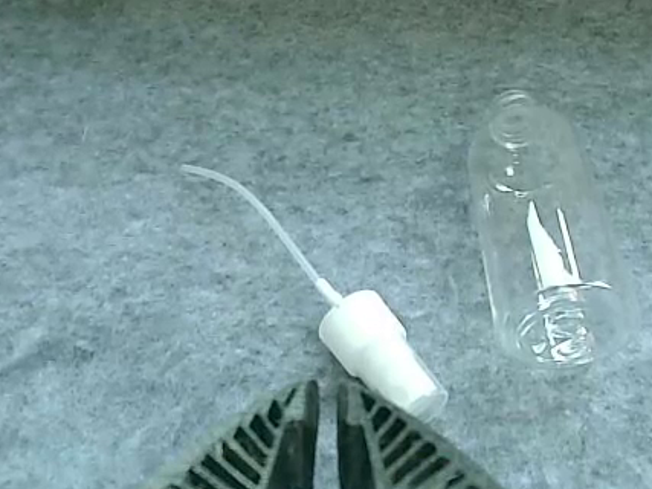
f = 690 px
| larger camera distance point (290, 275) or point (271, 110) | point (271, 110) |
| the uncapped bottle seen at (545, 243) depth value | 246 millimeters |
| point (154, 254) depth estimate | 257 millimeters |
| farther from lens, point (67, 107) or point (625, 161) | point (67, 107) |
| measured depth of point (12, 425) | 214 millimeters |
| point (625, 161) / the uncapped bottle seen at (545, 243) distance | 59 millimeters |
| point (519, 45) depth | 330 millimeters |
